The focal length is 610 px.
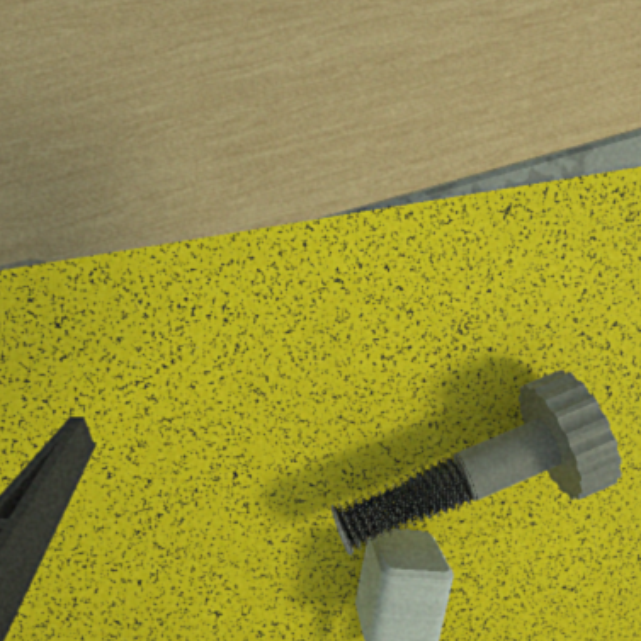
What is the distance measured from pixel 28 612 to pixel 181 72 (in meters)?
0.936

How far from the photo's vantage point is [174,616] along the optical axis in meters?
0.255

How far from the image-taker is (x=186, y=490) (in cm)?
24.6

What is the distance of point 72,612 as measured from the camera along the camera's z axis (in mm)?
250

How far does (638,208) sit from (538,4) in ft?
3.242

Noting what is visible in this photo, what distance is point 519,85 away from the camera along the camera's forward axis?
107.6 centimetres

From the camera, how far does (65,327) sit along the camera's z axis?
0.755 ft

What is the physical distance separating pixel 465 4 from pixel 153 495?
105.1 cm

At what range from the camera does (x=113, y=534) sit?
24.6 centimetres

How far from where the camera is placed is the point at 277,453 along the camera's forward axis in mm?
246

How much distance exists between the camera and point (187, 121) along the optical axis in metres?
1.039

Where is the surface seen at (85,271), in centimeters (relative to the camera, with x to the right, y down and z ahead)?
(-8.2, -1.7, 22.7)

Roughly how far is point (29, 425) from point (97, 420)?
0.023 m

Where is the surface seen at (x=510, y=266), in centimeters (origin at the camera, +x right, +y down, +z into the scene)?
(7.7, -2.2, 24.2)
